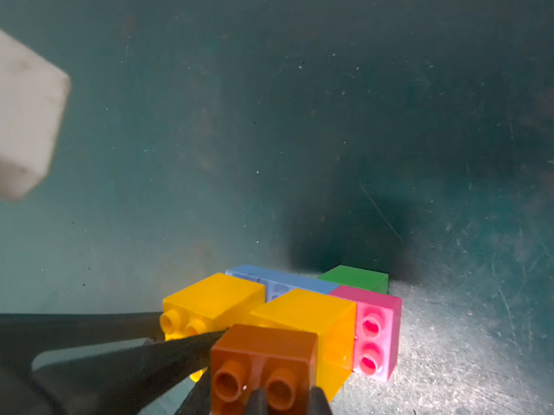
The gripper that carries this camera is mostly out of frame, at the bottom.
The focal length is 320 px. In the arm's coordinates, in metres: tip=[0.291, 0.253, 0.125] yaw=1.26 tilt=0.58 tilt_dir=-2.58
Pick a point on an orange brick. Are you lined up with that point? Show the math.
Orange brick: pixel (260, 358)
Spot straight below the gripper: (279, 410)
Error right in the image ≈ -0.003 m
Error up in the image ≈ 0.017 m
Image right, in the arm's axes = (cos(yaw), sin(yaw)) = (cos(1.26), sin(1.26)) = (0.306, 0.952)
Image up, in the arm's axes = (-sin(yaw), cos(yaw)) = (-0.952, 0.306)
Move = error right × image right + error up × image up = -0.003 × (0.306, 0.952) + 0.017 × (-0.952, 0.306) = (-0.017, 0.002) m
Target = tip + move = (0.291, 0.253) + (-0.017, 0.002) = (0.274, 0.255) m
Distance to move = √((-0.017)² + 0.002²) = 0.017 m
Lined up (within 0.02 m)? 0.017 < 0.02, so yes
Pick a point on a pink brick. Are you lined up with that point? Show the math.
Pink brick: pixel (377, 331)
Spot straight below the gripper: (279, 410)
Error right in the image ≈ 0.020 m
Error up in the image ≈ 0.007 m
Image right, in the arm's axes = (cos(yaw), sin(yaw)) = (cos(1.26), sin(1.26)) = (0.306, 0.952)
Image up, in the arm's axes = (-sin(yaw), cos(yaw)) = (-0.952, 0.306)
Move = error right × image right + error up × image up = 0.020 × (0.306, 0.952) + 0.007 × (-0.952, 0.306) = (-0.001, 0.021) m
Target = tip + move = (0.291, 0.253) + (-0.001, 0.021) = (0.290, 0.274) m
Distance to move = √((-0.001)² + 0.021²) = 0.021 m
Lined up (within 0.02 m)? 0.021 ≥ 0.02, so no
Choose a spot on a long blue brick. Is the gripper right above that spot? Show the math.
Long blue brick: pixel (279, 282)
Spot straight below the gripper: (279, 410)
Error right in the image ≈ -0.029 m
Error up in the image ≈ 0.019 m
Image right, in the arm's axes = (cos(yaw), sin(yaw)) = (cos(1.26), sin(1.26)) = (0.306, 0.952)
Image up, in the arm's axes = (-sin(yaw), cos(yaw)) = (-0.952, 0.306)
Move = error right × image right + error up × image up = -0.029 × (0.306, 0.952) + 0.019 × (-0.952, 0.306) = (-0.027, -0.022) m
Target = tip + move = (0.291, 0.253) + (-0.027, -0.022) = (0.264, 0.231) m
Distance to move = √((-0.027)² + (-0.022)²) = 0.035 m
Lined up (within 0.02 m)? 0.035 ≥ 0.02, so no
